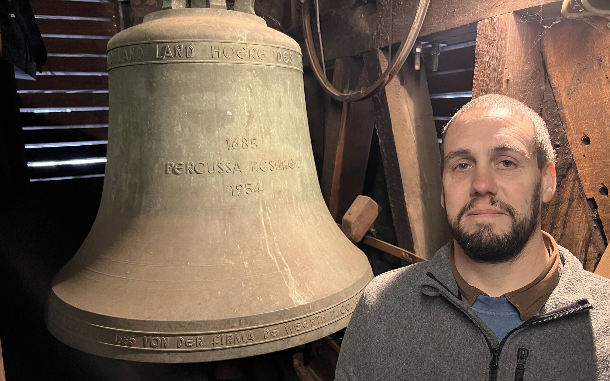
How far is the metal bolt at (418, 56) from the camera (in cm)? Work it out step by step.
Opposite edges: (418, 42), (416, 70)
Actual span ≈ 11.1 cm
Span in the image = √((418 − 416)² + (70 − 42)²) = 28 px
Focal length ≈ 480 px
Depth = focal length × actual span ÷ span in the image = 480 × 11.1 ÷ 28 = 190.3 cm
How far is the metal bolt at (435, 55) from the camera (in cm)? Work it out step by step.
Opposite edges: (435, 42), (435, 71)
Actual span ≈ 11.2 cm
Span in the image = 71 − 42 = 29 px
Depth = focal length × actual span ÷ span in the image = 480 × 11.2 ÷ 29 = 185.4 cm
